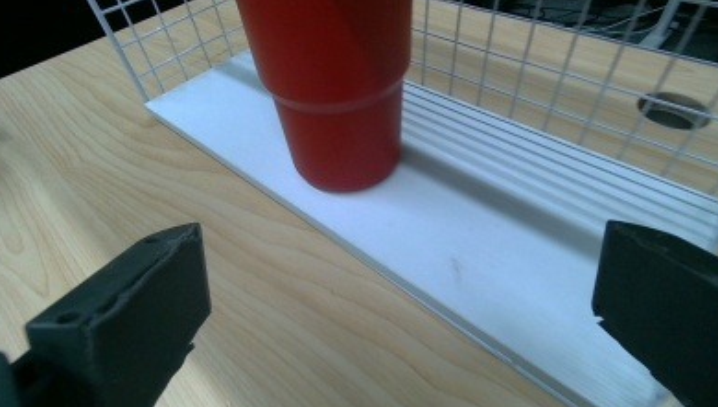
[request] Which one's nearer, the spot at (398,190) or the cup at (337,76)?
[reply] the cup at (337,76)
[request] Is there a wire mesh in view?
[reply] Yes, there is.
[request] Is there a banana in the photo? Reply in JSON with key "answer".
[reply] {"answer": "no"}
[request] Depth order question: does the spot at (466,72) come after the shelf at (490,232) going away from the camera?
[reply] yes
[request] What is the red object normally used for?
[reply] Holding drinks
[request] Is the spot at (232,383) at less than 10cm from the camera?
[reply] no
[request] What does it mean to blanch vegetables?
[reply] Boil briefly, then chill in ice water
